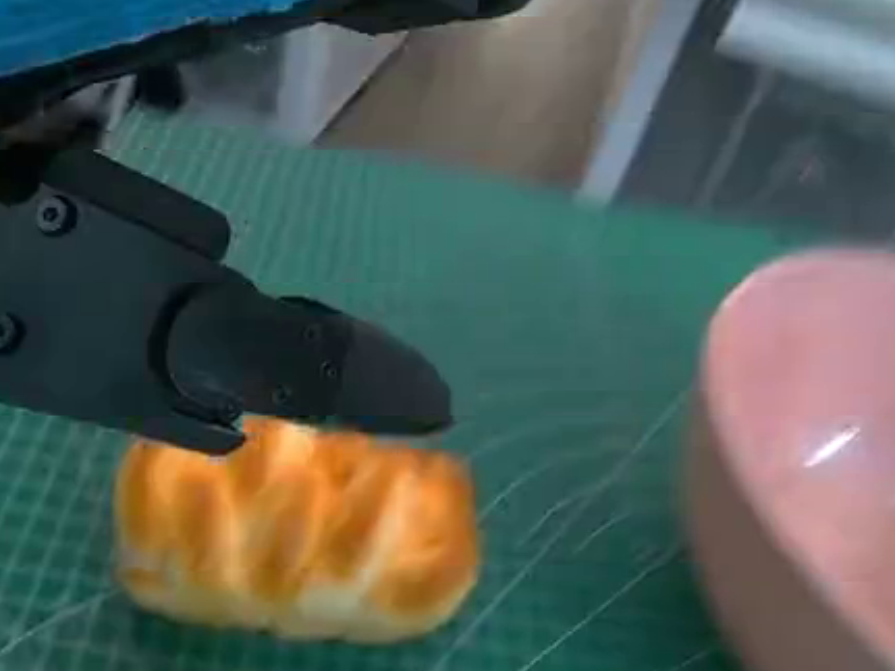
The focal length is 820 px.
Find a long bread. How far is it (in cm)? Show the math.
Pixel: (295, 530)
Edges: (113, 501), (478, 562)
Span in pixels = √((478 - 113)² + (562 - 501)²) = 370 px
Real span ≈ 10.6 cm
Depth = focal length · real span / span in pixels = 820 · 10.6 / 370 = 23.5 cm
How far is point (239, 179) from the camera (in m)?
0.429
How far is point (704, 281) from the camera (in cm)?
43.5
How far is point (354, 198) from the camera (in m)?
0.435
